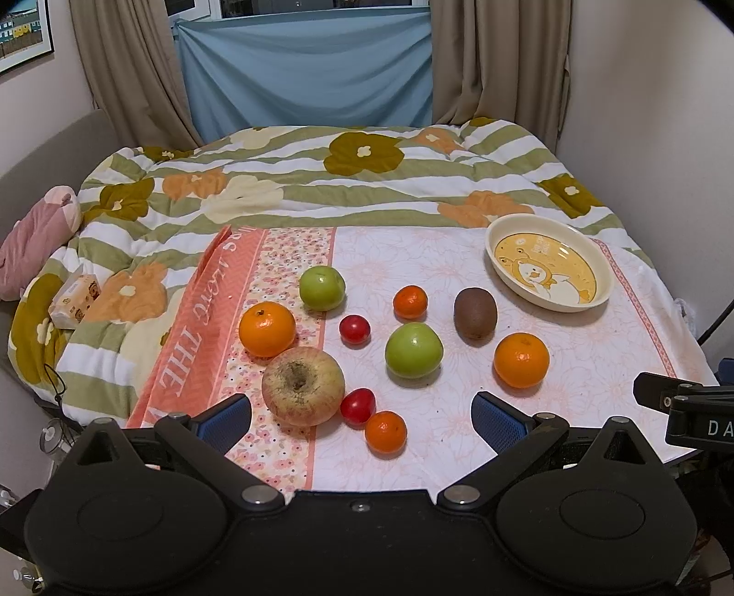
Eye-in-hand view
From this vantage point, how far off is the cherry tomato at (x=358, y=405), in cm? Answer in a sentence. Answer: The cherry tomato at (x=358, y=405) is at a depth of 29.9 cm.
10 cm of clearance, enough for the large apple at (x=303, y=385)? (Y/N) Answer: Y.
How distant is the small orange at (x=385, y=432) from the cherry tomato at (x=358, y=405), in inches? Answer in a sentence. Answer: From the cherry tomato at (x=358, y=405) to the small orange at (x=385, y=432) it is 1.5 in.
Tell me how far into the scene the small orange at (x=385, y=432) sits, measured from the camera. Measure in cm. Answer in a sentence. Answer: The small orange at (x=385, y=432) lies at roughly 27.6 cm from the camera.
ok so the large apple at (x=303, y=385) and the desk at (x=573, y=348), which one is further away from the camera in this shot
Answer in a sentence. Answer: In this photo, of the large apple at (x=303, y=385) and the desk at (x=573, y=348), the more distant one is the desk.
